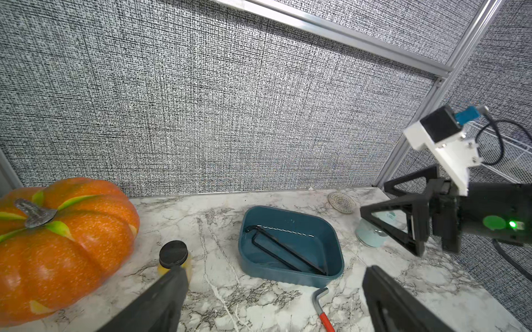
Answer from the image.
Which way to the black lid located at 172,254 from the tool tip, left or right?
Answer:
left
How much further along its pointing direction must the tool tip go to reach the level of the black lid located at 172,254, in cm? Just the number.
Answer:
15.3
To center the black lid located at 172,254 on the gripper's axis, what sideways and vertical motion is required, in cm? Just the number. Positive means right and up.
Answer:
-16.4, -17.0
